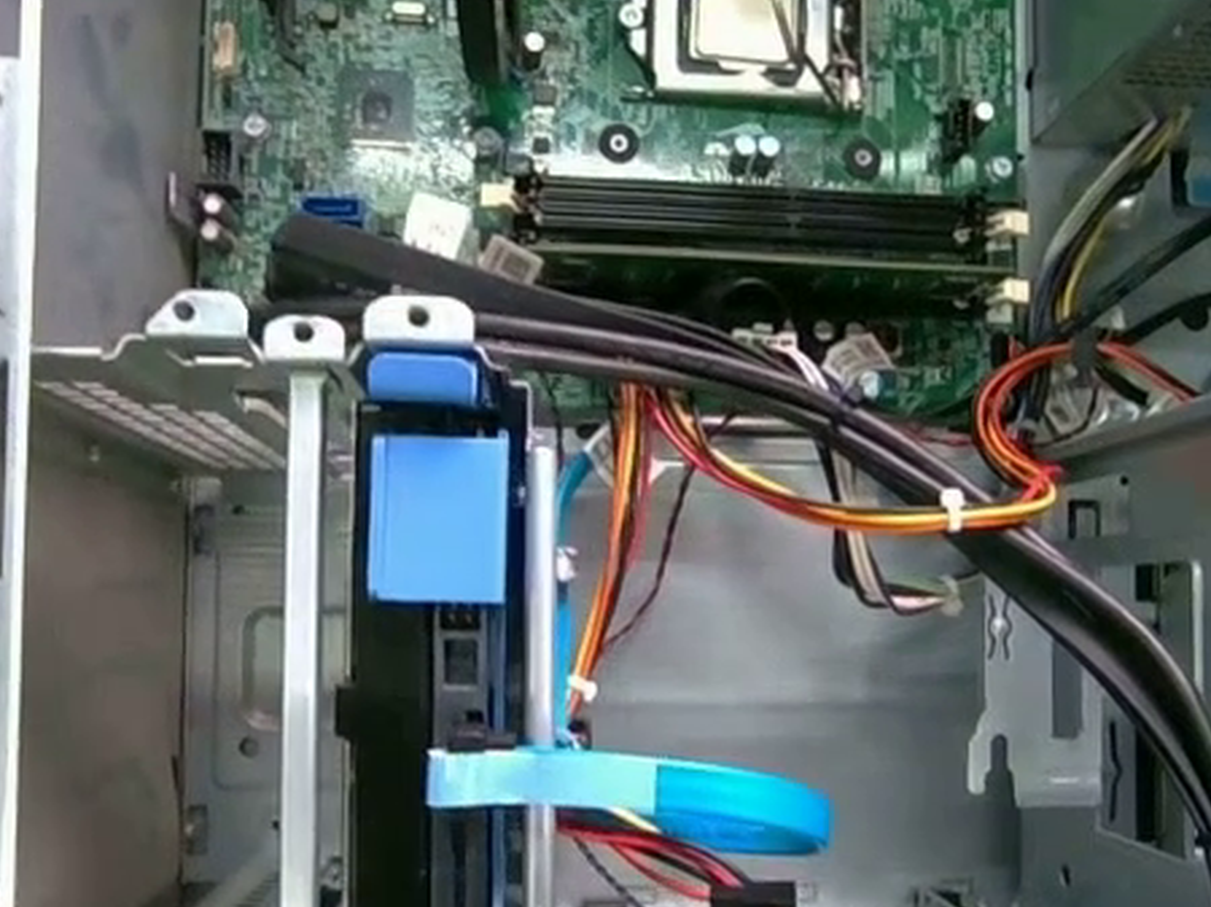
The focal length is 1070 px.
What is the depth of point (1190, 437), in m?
0.243
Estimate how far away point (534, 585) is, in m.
0.179
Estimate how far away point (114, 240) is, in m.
0.244
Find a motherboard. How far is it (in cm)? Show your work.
Position in the image: (733, 125)
Edges: (200, 169), (1018, 169)
Span in the image = 1018 - 200 = 818 px
Real span ~ 24.2 cm
Distance from the camera = focal length * real span / span in the image = 1070 * 24.2 / 818 = 31.7 cm
